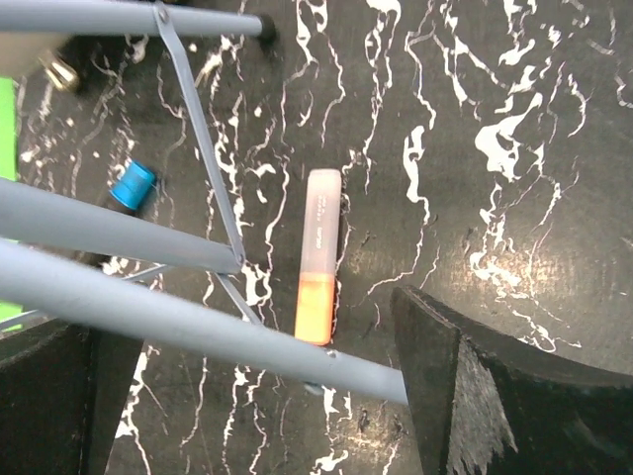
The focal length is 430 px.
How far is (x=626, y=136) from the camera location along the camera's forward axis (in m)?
0.265

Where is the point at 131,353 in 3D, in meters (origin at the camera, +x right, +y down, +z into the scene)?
(-0.058, 0.036, 0.130)

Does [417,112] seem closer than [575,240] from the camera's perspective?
No

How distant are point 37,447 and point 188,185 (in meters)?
0.274

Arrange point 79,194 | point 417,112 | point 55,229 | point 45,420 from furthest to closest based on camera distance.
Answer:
point 79,194 → point 417,112 → point 55,229 → point 45,420

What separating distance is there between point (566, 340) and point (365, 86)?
0.209 meters

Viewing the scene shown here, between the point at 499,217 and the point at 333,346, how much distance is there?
135 mm

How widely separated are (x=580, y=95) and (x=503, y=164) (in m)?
0.061

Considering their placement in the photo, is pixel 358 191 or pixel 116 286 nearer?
pixel 116 286

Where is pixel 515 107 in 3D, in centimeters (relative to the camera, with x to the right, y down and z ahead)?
(12.8, -8.4, 28.3)

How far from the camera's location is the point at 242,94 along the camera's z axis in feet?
1.108

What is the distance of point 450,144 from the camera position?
0.953 feet

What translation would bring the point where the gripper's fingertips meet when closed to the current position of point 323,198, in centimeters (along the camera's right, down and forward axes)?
(2.2, -4.6, 14.4)

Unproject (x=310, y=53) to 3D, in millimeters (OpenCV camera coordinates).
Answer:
(-5, -140, 328)

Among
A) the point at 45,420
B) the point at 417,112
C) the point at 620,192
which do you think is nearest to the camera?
the point at 45,420

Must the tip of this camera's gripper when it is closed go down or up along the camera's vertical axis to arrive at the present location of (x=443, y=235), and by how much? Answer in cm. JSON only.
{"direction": "up", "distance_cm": 2.1}

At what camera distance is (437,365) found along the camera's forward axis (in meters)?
0.104

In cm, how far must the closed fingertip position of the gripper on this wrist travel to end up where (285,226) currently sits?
16.5

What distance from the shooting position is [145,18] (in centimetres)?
18.8

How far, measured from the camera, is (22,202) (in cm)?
14.1

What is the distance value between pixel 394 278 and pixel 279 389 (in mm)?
109

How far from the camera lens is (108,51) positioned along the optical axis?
0.382 m

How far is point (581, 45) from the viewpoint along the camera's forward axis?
27.9 cm

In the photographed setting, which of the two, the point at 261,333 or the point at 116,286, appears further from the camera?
the point at 261,333

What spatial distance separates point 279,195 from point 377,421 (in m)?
0.167

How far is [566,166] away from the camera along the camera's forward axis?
270 mm

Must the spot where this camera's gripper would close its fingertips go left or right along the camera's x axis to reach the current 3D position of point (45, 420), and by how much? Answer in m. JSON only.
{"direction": "left", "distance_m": 0.039}
